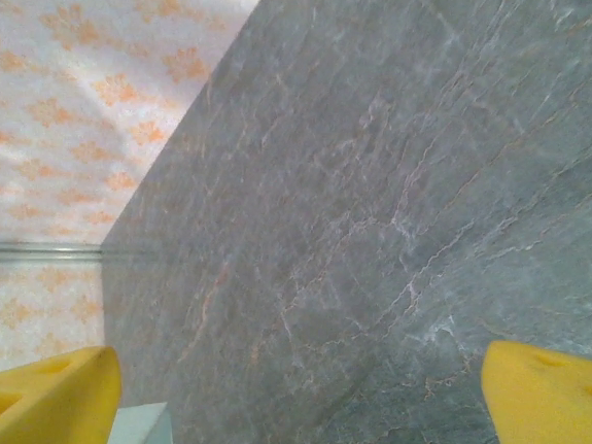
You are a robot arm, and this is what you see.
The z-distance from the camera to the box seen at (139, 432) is two hundred forty-eight millimetres.
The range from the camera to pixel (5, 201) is six hundred sixty-six millimetres.
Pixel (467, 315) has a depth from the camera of two hundred twenty-seven millimetres.
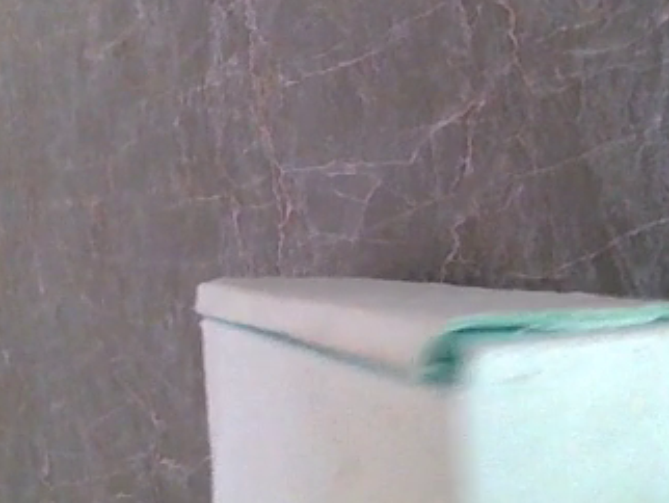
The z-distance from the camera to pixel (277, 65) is two hundred six millimetres.
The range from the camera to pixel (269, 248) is two hundred twelve millimetres.
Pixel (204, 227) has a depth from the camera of two hundred twenty-eight millimetres.
